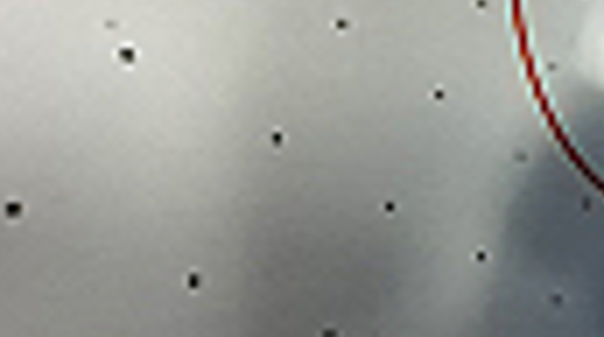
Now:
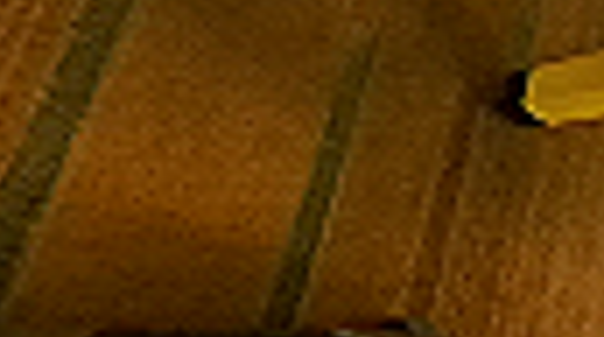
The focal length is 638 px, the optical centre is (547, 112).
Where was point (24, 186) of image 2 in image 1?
out of view
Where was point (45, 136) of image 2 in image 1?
out of view
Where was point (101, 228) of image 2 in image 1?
out of view
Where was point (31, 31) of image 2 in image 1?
out of view
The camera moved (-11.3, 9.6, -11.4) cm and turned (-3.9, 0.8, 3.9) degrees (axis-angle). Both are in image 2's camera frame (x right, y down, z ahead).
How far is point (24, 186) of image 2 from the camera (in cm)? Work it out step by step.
Match in image 1: out of view, so can't triangulate
Estimated depth: about 69.2 cm
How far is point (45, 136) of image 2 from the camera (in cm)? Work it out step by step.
Match in image 1: out of view, so can't triangulate
Estimated depth: about 70.9 cm
